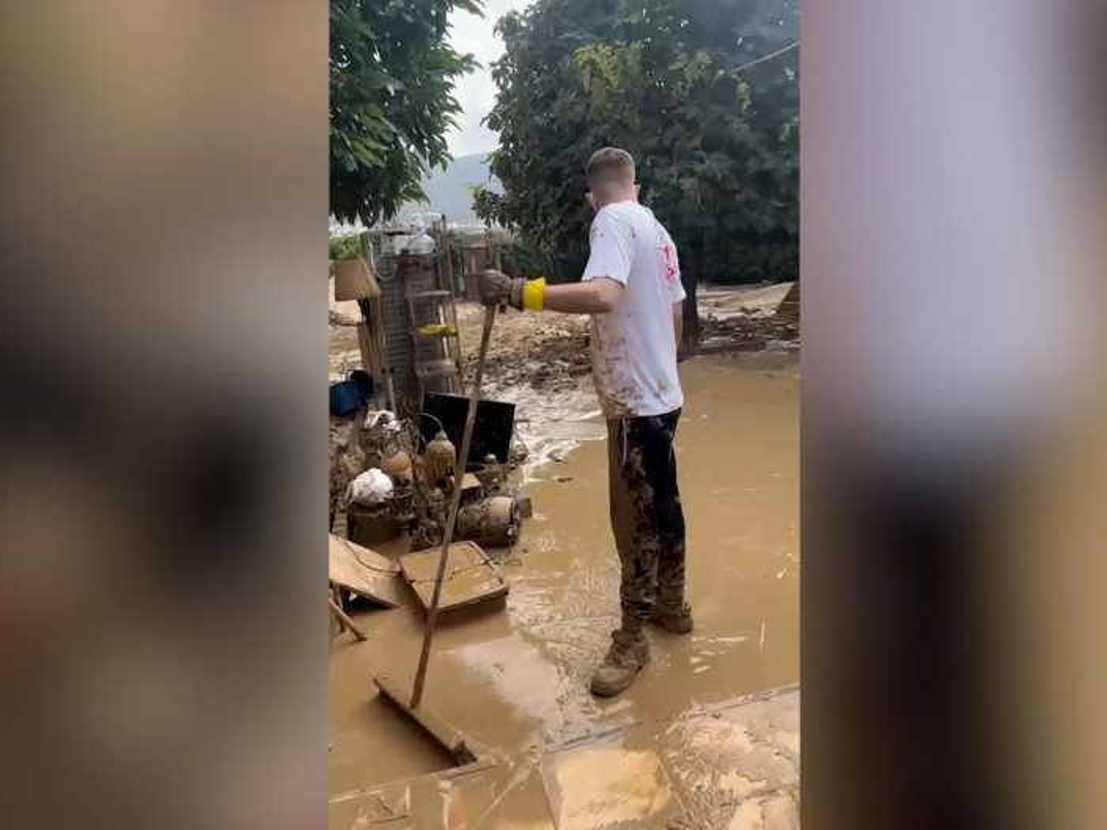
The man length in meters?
1.76
